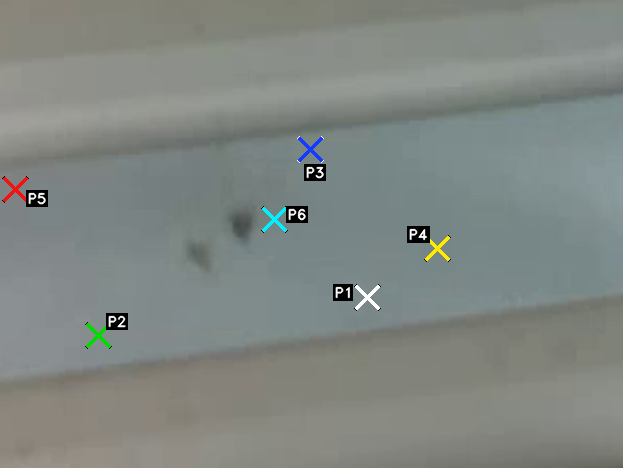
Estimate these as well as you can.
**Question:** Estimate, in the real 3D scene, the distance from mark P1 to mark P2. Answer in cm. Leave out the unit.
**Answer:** 6.0

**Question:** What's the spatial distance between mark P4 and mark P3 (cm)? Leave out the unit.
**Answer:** 3.9

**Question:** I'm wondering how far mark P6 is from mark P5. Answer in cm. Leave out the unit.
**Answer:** 6.0

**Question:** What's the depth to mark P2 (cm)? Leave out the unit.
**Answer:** 29.3

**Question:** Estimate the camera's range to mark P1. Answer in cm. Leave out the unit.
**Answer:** 29.3

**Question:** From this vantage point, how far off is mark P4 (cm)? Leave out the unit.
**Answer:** 29.6

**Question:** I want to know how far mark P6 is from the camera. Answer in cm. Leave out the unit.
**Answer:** 30.0

